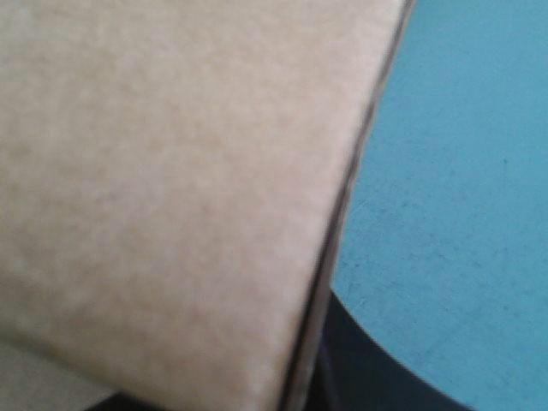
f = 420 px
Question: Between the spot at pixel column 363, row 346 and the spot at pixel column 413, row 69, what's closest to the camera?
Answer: The spot at pixel column 363, row 346.

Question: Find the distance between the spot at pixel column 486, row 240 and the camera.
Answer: Maybe 23.5 cm.

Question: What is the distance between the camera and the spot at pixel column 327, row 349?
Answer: 7.8 cm from the camera.

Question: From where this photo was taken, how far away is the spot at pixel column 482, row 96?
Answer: Roughly 26.6 cm from the viewpoint.

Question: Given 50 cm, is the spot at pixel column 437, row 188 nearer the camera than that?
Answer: Yes.

